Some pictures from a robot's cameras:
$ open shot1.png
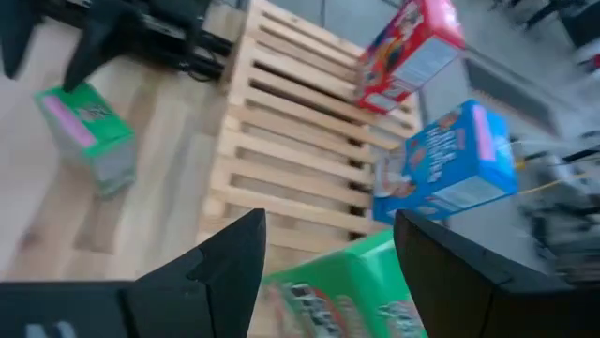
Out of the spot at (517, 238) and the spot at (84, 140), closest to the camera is the spot at (84, 140).
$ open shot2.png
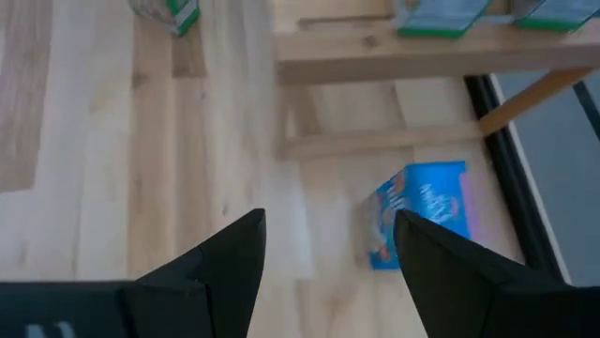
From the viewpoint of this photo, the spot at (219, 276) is 6 centimetres away.
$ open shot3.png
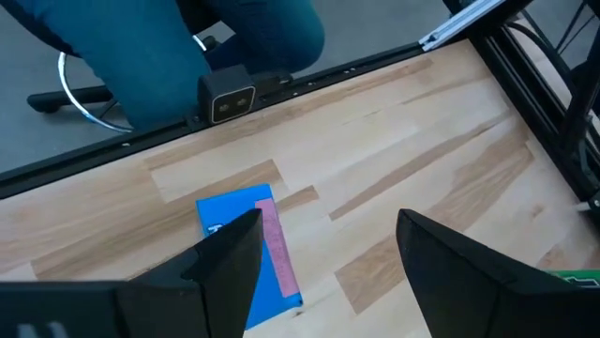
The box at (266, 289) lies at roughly 16 centimetres from the camera.
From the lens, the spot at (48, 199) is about 25 centimetres away.
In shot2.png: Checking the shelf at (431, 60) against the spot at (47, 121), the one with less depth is the shelf at (431, 60).
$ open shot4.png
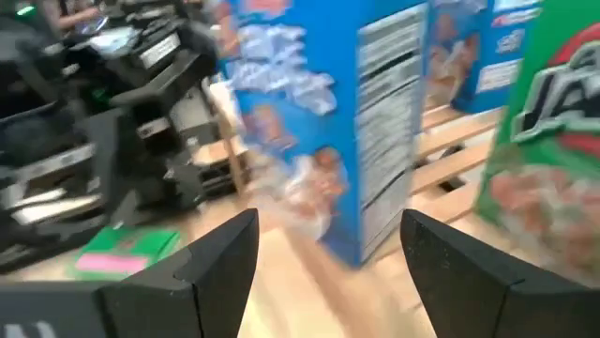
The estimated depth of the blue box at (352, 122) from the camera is 9 centimetres.
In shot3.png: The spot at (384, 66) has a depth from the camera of 42 centimetres.
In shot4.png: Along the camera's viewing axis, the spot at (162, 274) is 6 centimetres out.
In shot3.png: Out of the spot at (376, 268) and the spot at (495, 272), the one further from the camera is the spot at (376, 268).
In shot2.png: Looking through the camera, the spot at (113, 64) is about 36 centimetres away.
